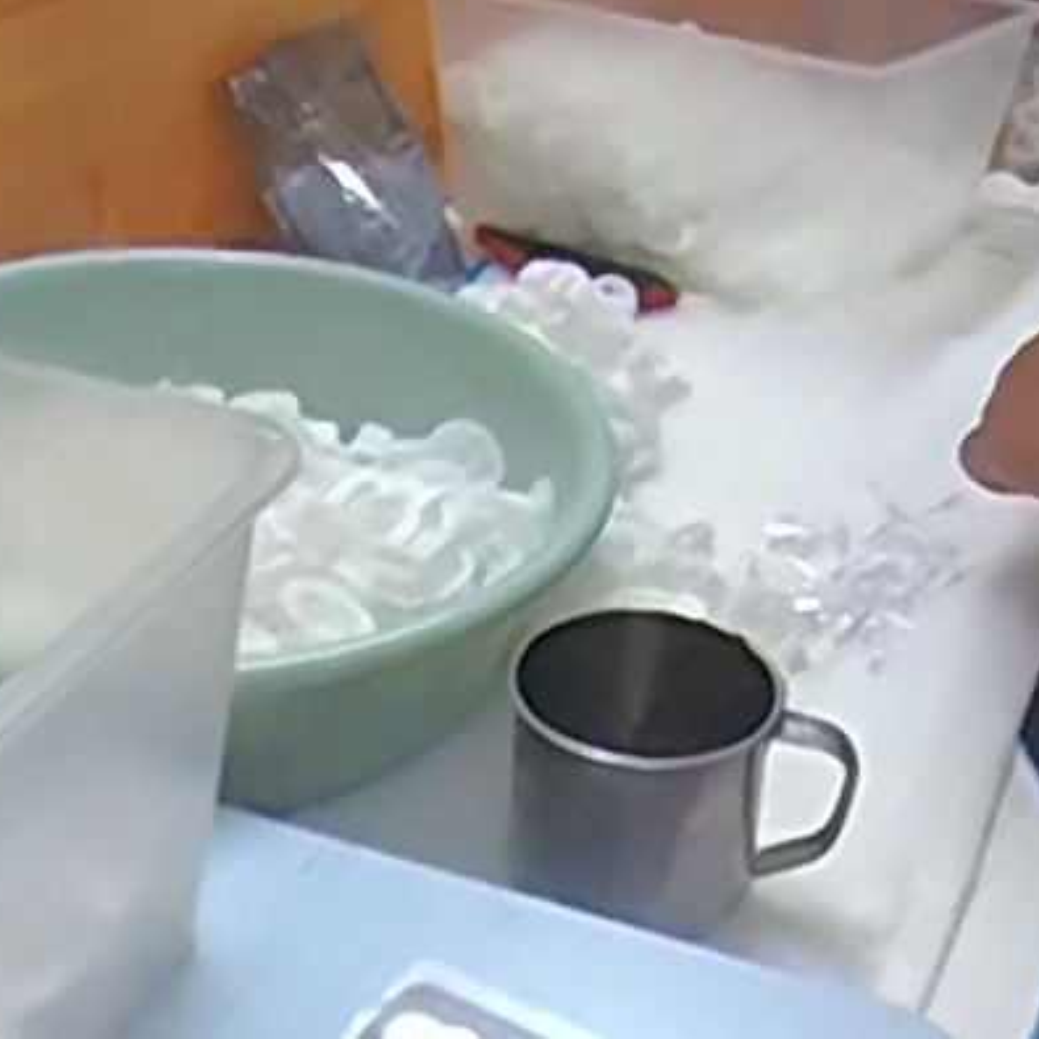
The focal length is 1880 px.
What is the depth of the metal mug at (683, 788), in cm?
58.6
